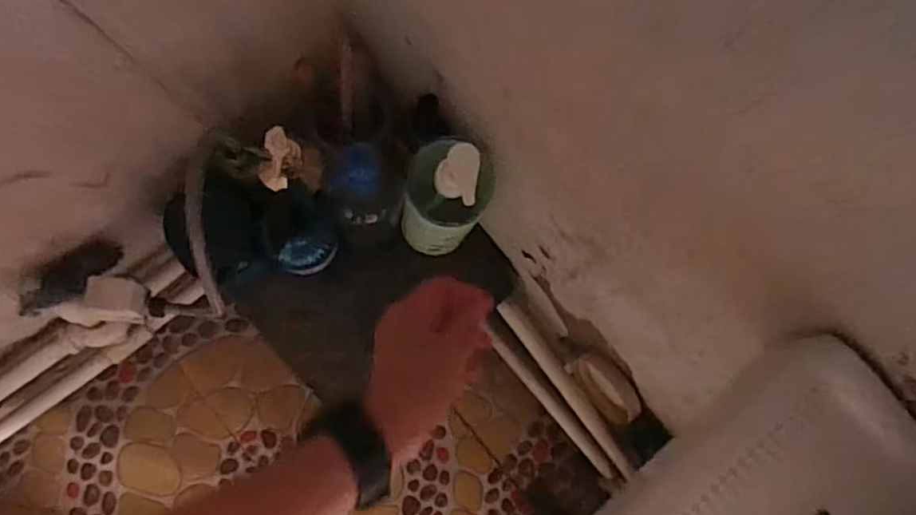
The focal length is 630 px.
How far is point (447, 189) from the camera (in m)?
0.604
